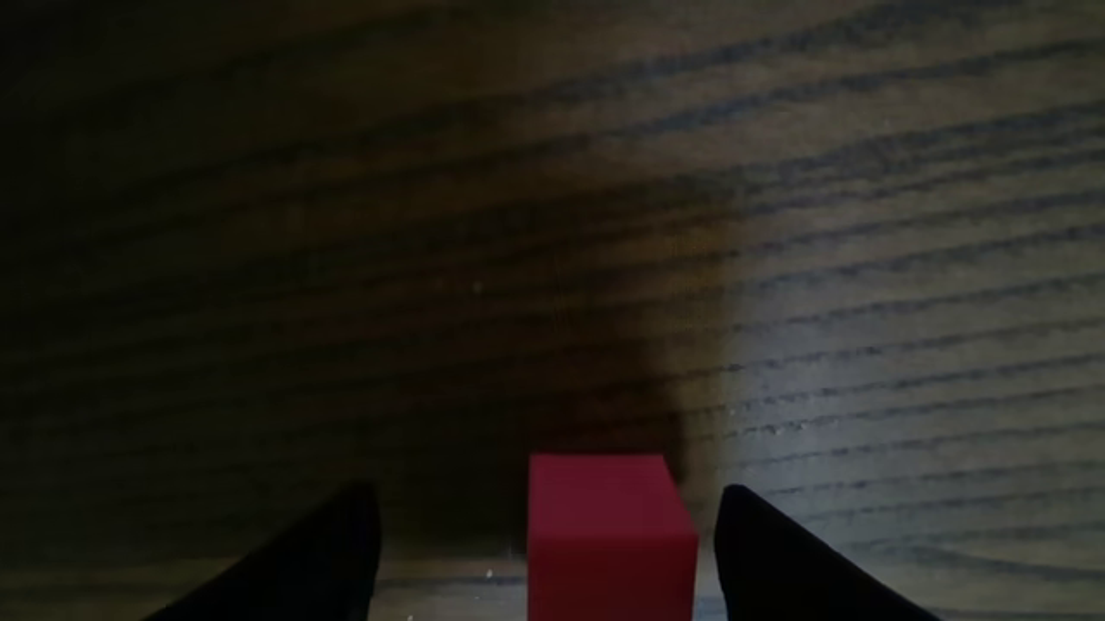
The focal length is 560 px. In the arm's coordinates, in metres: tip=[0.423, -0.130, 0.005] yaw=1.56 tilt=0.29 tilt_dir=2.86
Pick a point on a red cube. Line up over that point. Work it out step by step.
Red cube: at (612, 528)
Where the gripper would land: (541, 518)
Gap right in the picture: about 0.010 m
Gap up in the picture: about 0.007 m
Picture right, in the arm's axes = (cos(yaw), sin(yaw)) = (cos(1.56), sin(1.56)) = (0.011, 1.000)
Picture up, in the arm's axes = (-sin(yaw), cos(yaw)) = (-1.000, 0.011)
Move = gap right * picture right + gap up * picture up = 0.010 * (0.011, 1.000) + 0.007 * (-1.000, 0.011) = (-0.007, 0.010) m
New position = tip + move = (0.423, -0.130) + (-0.007, 0.010) = (0.416, -0.120) m
Length of the move = sqrt((-0.007)^2 + 0.010^2) = 0.012 m
Lined up before the move (within 0.02 m)? 0.012 < 0.02, so yes
